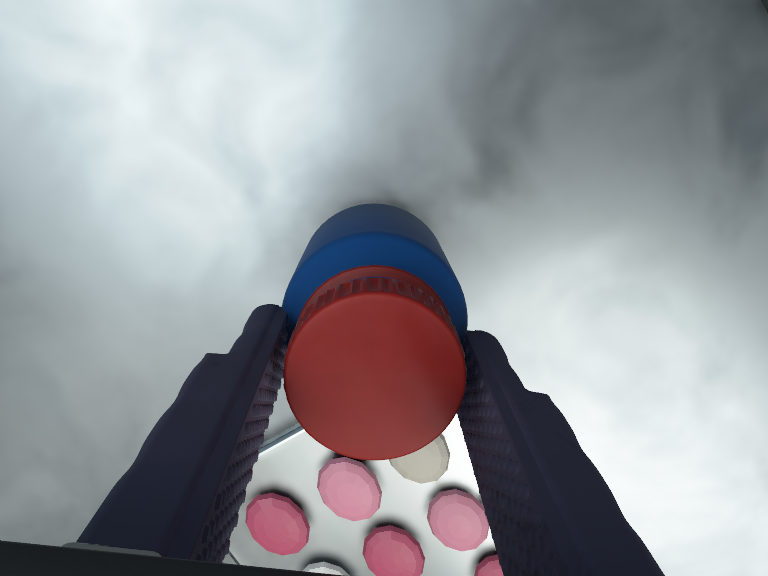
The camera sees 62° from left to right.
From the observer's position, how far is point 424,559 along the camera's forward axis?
0.998ft

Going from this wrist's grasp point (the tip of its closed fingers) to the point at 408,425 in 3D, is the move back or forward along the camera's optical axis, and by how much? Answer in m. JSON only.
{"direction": "back", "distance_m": 0.043}

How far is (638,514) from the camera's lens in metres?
0.316

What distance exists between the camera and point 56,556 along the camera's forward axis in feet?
0.233

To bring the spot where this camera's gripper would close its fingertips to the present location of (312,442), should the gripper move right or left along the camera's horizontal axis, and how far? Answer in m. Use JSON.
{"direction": "left", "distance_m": 0.029}

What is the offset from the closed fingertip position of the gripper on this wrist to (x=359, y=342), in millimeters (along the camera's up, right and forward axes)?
(7, -2, -49)

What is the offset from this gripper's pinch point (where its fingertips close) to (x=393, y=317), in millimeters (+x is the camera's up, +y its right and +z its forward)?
(14, 6, -51)

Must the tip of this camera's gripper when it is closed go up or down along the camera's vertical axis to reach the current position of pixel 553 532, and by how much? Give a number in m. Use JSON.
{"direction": "down", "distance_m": 0.020}

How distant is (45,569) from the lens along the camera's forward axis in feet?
0.226

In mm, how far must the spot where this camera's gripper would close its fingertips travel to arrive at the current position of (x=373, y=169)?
93

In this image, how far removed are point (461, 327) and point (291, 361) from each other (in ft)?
0.204

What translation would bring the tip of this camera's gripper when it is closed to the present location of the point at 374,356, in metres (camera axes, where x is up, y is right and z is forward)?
(0.004, 0.001, -0.048)

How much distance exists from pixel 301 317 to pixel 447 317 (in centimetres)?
3.9

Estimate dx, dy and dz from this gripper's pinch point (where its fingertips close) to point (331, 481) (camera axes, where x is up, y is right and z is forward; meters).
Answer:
(-0.067, -0.020, 0.081)

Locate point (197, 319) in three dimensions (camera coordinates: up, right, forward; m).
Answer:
(-0.014, -0.083, 0.283)

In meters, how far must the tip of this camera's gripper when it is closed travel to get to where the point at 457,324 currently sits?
0.030

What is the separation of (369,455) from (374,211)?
0.099m

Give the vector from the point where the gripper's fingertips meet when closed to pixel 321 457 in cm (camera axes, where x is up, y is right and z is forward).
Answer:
(-5.7, -2.5, 8.6)

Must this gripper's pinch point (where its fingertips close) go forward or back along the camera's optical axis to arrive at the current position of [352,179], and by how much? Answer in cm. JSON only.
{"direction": "forward", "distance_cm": 6.1}

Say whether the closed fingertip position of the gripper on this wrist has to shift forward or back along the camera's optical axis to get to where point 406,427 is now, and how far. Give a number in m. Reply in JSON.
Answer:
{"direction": "back", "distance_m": 0.043}
